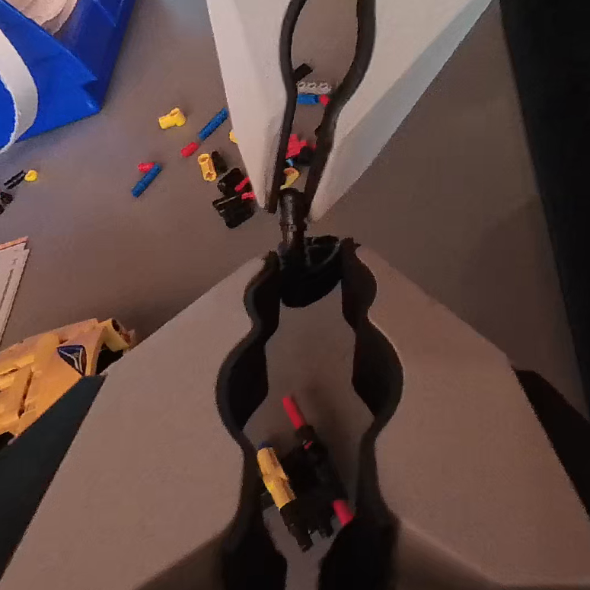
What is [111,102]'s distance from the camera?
1.473 feet

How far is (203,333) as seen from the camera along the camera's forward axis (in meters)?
0.103

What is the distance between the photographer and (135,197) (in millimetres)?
372

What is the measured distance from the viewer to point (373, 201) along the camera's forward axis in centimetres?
29.1

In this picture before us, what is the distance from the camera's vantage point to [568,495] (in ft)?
0.241
